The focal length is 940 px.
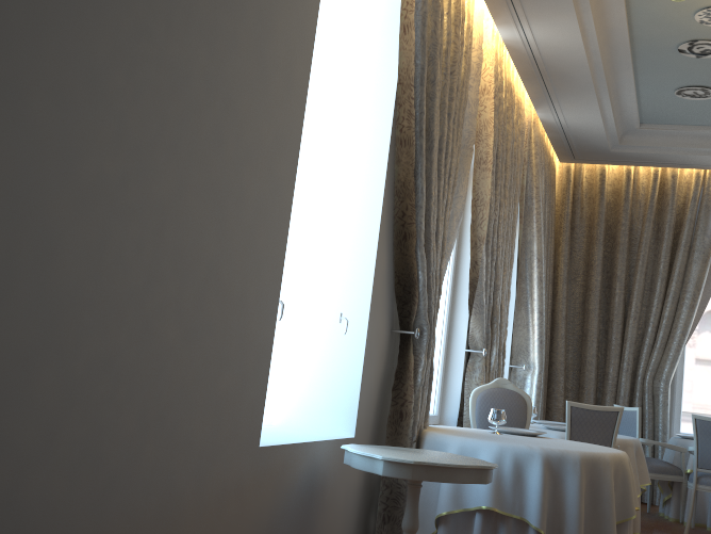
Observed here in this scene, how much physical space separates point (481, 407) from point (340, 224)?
2339 millimetres

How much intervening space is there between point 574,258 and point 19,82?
32.8ft

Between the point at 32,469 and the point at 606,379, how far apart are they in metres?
9.38

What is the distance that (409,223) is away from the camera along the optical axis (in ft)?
19.7

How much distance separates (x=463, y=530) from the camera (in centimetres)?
582

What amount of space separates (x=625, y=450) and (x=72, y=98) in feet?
21.7

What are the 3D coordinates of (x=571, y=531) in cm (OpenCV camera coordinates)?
(127, 156, 561)

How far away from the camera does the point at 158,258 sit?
3.45 meters

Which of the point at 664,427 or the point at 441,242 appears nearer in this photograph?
the point at 441,242

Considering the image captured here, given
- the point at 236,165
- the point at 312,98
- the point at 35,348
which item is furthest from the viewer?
the point at 312,98

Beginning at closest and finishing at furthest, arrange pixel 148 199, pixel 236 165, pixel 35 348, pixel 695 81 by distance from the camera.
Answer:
pixel 35 348 < pixel 148 199 < pixel 236 165 < pixel 695 81

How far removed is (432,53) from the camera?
20.1 ft

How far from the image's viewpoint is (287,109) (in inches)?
173

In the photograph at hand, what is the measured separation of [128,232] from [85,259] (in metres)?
0.24

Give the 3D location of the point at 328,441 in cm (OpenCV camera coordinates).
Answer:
(-15, 96, 528)

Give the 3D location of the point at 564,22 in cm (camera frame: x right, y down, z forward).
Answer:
(167, -195, 736)

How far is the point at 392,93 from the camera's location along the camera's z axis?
5937mm

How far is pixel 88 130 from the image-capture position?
2993mm

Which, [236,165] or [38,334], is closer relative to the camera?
[38,334]

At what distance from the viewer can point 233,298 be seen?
4.04 m

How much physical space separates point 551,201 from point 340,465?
6626 millimetres

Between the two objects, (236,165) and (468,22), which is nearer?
(236,165)

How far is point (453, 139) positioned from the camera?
6763 mm
